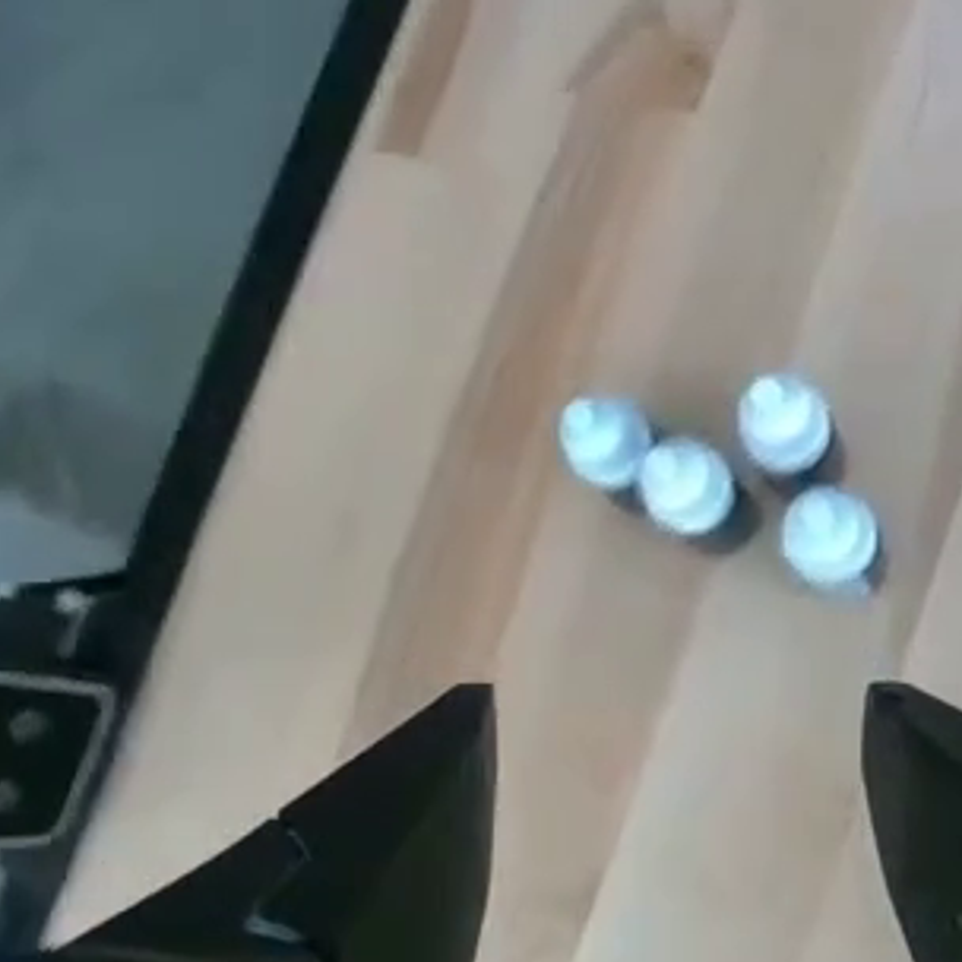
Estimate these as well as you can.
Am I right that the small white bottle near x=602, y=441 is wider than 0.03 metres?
no
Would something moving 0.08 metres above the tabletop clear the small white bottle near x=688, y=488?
yes
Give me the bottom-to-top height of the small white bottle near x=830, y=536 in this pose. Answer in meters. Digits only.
0.036
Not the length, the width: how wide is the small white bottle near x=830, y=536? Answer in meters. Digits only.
0.019
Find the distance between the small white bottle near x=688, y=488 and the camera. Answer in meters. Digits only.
0.201
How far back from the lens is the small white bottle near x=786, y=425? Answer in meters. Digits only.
0.193
